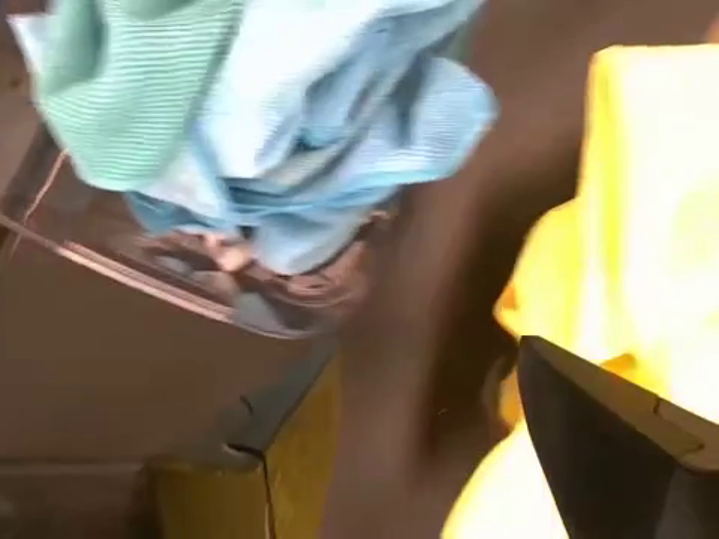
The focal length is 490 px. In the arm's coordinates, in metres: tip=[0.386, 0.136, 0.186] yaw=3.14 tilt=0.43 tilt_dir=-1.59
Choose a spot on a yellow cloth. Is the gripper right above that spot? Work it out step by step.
Yellow cloth: pixel (688, 276)
Spot straight below the gripper: (398, 324)
Gap right in the picture ≈ 0.095 m
Gap up in the picture ≈ 0.021 m
Picture right, in the arm's axes = (cos(yaw), sin(yaw)) = (cos(3.14), sin(3.14)) = (-1.000, 0.002)
Picture up, in the arm's axes = (-sin(yaw), cos(yaw)) = (-0.002, -1.000)
Move = gap right × picture right + gap up × picture up = 0.095 × (-1.000, 0.002) + 0.021 × (-0.002, -1.000) = (-0.095, -0.021) m
New position = tip + move = (0.386, 0.136) + (-0.095, -0.021) = (0.291, 0.115) m
Distance to move = √((-0.095)² + (-0.021)²) = 0.097 m
Lined up (within 0.02 m)? 0.097 ≥ 0.02, so no
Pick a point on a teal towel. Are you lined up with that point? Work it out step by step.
Teal towel: pixel (135, 53)
Spot straight below the gripper: (398, 324)
Gap right in the picture ≈ -0.101 m
Gap up in the picture ≈ 0.102 m
Picture right, in the arm's axes = (cos(yaw), sin(yaw)) = (cos(3.14), sin(3.14)) = (-1.000, 0.002)
Picture up, in the arm's axes = (-sin(yaw), cos(yaw)) = (-0.002, -1.000)
Move = gap right × picture right + gap up × picture up = -0.101 × (-1.000, 0.002) + 0.102 × (-0.002, -1.000) = (0.101, -0.102) m
New position = tip + move = (0.386, 0.136) + (0.101, -0.102) = (0.487, 0.034) m
Distance to move = √(0.101² + (-0.102)²) = 0.144 m
Lined up (within 0.02 m)? 0.144 ≥ 0.02, so no
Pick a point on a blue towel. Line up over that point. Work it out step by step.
Blue towel: pixel (345, 117)
Spot straight below the gripper: (398, 324)
Gap right in the picture ≈ -0.024 m
Gap up in the picture ≈ 0.075 m
Picture right, in the arm's axes = (cos(yaw), sin(yaw)) = (cos(3.14), sin(3.14)) = (-1.000, 0.002)
Picture up, in the arm's axes = (-sin(yaw), cos(yaw)) = (-0.002, -1.000)
Move = gap right × picture right + gap up × picture up = -0.024 × (-1.000, 0.002) + 0.075 × (-0.002, -1.000) = (0.024, -0.075) m
New position = tip + move = (0.386, 0.136) + (0.024, -0.075) = (0.410, 0.061) m
Distance to move = √(0.024² + (-0.075)²) = 0.079 m
Lined up before moving (within 0.02 m)? 0.079 ≥ 0.02, so no
